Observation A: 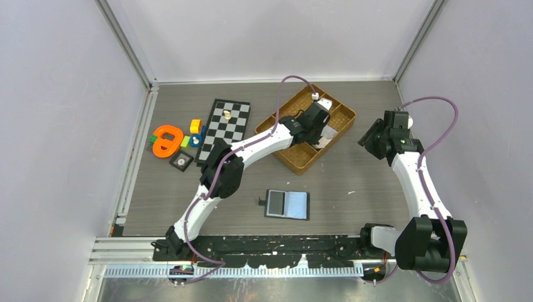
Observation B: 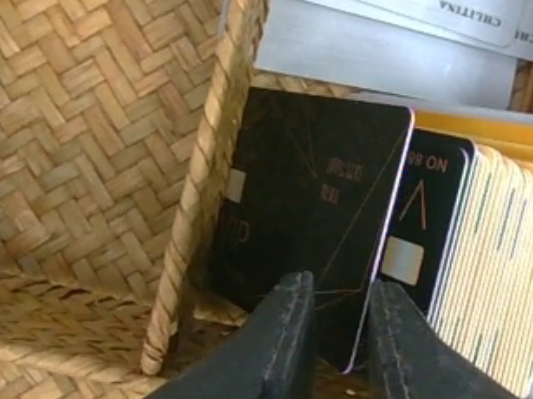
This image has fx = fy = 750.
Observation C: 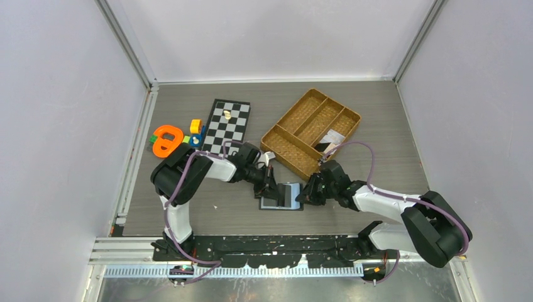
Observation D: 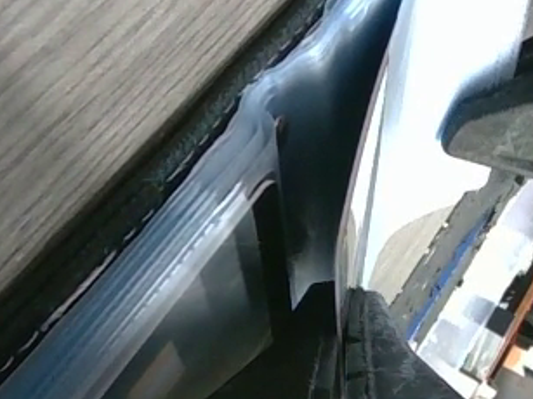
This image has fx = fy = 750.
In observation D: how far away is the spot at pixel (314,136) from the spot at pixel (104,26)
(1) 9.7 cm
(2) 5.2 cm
2
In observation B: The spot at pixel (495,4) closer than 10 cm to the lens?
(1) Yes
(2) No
2
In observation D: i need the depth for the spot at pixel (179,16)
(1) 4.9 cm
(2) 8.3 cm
2
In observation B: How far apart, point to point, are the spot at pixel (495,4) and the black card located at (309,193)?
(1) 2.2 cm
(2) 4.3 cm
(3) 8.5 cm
3
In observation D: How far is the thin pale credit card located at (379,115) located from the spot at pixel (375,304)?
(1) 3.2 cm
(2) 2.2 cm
1
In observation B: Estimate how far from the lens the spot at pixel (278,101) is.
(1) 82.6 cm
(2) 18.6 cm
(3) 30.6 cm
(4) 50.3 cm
2
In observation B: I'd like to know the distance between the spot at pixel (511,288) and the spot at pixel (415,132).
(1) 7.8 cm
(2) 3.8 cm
2
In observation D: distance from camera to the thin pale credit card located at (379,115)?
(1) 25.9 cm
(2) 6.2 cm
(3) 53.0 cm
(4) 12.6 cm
4
